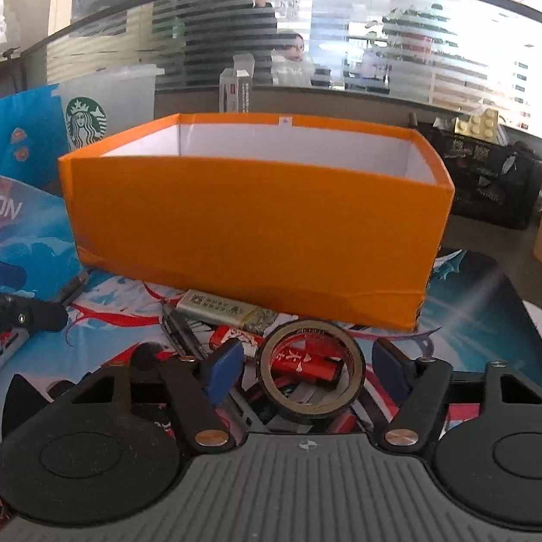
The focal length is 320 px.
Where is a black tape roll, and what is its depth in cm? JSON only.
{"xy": [299, 412], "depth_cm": 13.0}
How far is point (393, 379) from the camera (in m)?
0.100
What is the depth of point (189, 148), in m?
0.365
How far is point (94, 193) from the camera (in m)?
0.198
